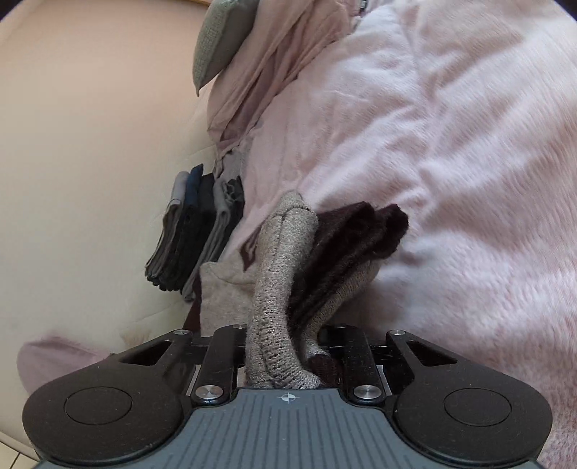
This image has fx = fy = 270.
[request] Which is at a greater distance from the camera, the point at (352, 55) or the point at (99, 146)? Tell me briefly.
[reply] The point at (99, 146), I'd say.
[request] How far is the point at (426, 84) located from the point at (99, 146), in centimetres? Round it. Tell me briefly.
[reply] Roughly 130 cm in a straight line.
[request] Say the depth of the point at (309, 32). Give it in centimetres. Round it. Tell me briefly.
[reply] 39 cm.
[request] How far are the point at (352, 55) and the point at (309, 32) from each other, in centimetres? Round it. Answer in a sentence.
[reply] I get 17 cm.
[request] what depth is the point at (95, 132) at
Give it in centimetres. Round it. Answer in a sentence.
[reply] That's 92 cm.
